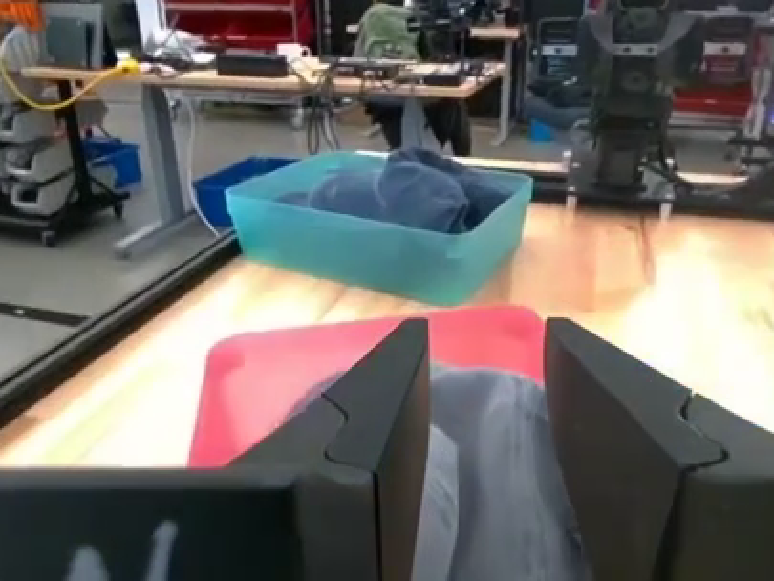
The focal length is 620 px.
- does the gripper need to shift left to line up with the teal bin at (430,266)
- Yes.
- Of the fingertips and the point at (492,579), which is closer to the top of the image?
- The fingertips are closer to the top edge than the point at (492,579).
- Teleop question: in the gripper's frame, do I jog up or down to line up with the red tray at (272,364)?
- In the gripper's own frame, the vertical direction toward the red tray at (272,364) is down.
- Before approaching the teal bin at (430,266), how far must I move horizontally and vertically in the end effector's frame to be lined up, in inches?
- Move 0.5 in to the left and 5.5 in down.
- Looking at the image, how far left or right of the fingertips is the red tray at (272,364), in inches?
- From here, 3.9 in to the left.
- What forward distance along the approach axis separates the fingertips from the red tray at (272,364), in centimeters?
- Around 20.3 cm forward.
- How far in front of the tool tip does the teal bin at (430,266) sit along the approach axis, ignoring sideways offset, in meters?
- 0.381 m or so.
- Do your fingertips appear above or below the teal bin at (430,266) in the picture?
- The fingertips appear below the teal bin at (430,266) in the picture.
